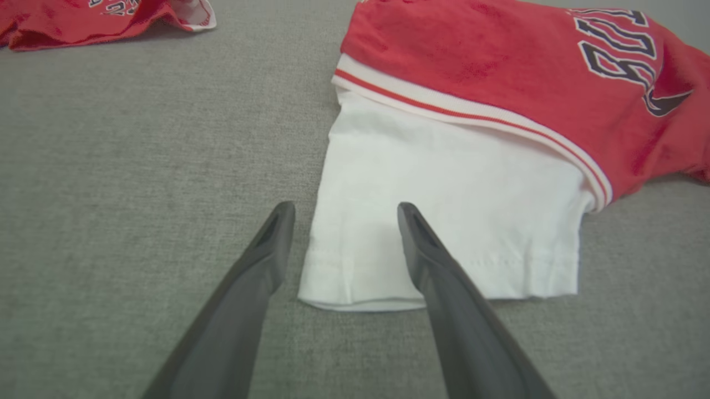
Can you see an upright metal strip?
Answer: no
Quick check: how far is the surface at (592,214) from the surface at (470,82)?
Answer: 0.096m
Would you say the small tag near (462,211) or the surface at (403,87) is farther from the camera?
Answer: not found
